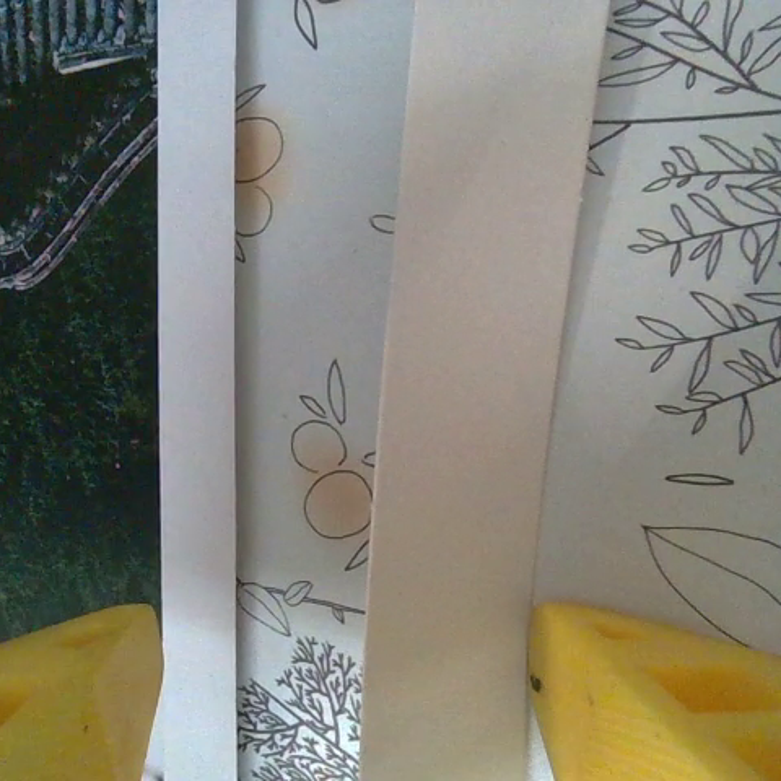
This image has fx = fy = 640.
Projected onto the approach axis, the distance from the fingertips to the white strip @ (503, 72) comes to 3.1 cm.
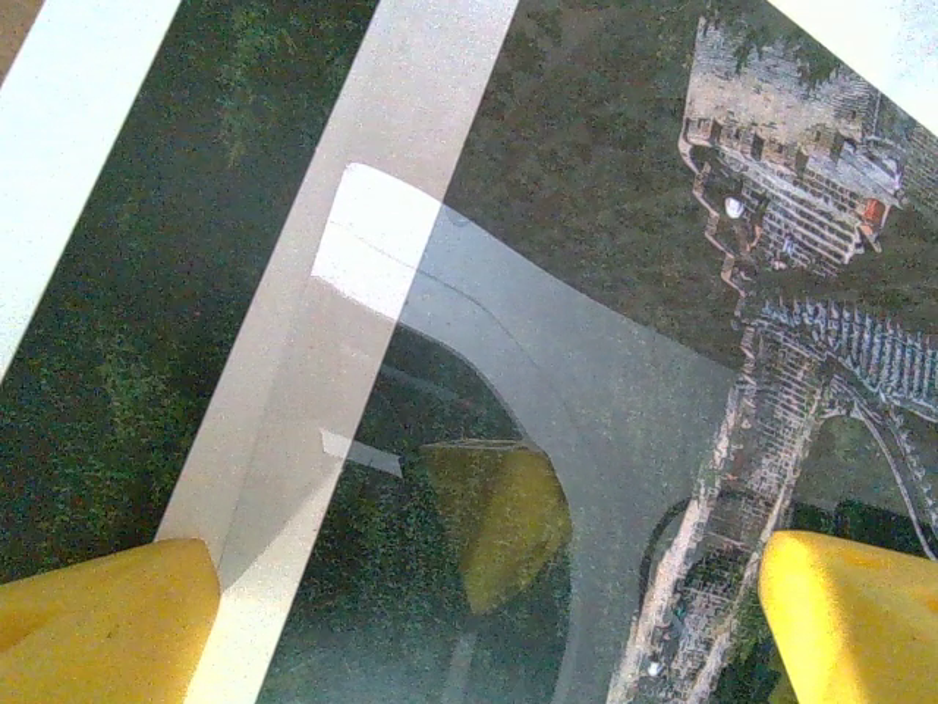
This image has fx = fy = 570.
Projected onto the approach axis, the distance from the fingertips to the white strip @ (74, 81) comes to 3.1 cm.
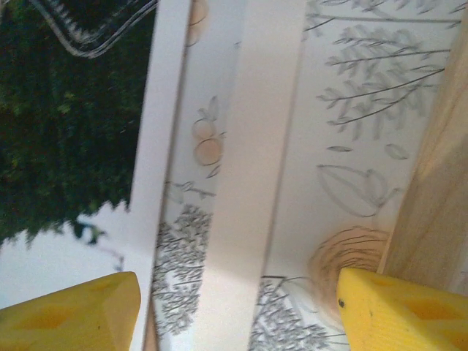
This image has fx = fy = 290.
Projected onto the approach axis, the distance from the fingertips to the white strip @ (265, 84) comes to 4.8 cm.
